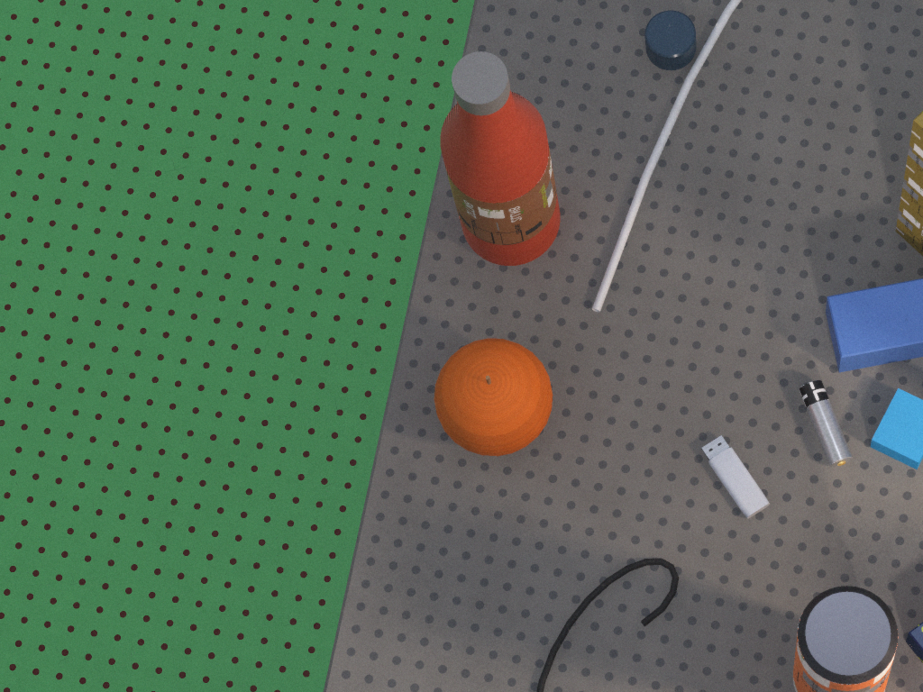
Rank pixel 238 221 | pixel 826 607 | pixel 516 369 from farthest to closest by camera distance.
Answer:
1. pixel 238 221
2. pixel 516 369
3. pixel 826 607

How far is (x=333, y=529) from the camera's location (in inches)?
96.54

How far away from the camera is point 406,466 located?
176.7cm

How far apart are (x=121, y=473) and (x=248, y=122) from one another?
324 millimetres

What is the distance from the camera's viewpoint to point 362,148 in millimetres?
2545

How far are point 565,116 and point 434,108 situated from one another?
736mm

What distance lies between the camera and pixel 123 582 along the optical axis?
96.65 inches

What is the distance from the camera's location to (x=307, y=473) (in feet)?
8.096

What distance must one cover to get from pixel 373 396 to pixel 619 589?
771 millimetres

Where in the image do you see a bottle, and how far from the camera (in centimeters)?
[498,165], 164.9 centimeters

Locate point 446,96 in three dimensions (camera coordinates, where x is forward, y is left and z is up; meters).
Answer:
(2.552, 0.013, 0.213)

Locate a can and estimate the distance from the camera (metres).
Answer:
[845,642], 1.580 metres

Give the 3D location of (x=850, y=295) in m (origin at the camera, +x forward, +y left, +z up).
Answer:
(1.739, -0.227, 0.029)

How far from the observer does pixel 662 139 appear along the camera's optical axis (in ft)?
5.926

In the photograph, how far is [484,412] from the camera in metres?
1.710

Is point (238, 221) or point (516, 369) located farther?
point (238, 221)

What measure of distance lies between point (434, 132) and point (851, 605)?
3.399 ft

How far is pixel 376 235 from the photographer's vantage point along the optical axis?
2.522 metres
